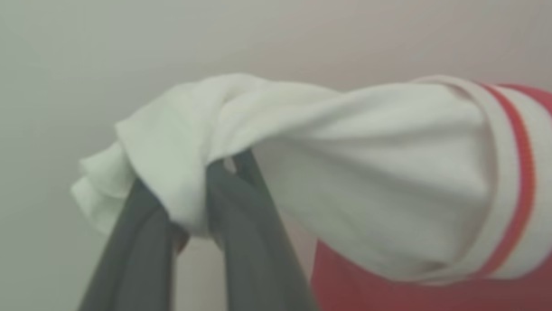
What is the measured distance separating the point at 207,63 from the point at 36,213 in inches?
6.57

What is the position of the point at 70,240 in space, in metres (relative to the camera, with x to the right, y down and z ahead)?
(-0.152, 0.063, 0.323)

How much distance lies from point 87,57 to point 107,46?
1.4cm

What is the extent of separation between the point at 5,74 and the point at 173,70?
4.03 inches

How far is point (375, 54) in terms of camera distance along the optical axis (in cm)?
27.8

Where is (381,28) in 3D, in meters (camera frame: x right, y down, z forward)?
(0.064, -0.077, 0.269)

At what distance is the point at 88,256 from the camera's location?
13.12 inches

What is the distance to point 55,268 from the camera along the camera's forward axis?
335 mm

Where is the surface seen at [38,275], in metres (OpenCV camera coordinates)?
(-0.183, 0.093, 0.337)

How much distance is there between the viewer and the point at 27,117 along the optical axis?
0.264m

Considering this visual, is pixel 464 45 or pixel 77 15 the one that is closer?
pixel 77 15

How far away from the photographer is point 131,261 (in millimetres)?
66

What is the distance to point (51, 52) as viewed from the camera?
0.244 m

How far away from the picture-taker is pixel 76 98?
0.858 feet

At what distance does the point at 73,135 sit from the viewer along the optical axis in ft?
0.904

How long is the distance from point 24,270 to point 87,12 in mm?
214

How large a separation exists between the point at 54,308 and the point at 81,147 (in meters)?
0.158

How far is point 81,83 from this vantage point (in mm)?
257

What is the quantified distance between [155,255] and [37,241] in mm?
300
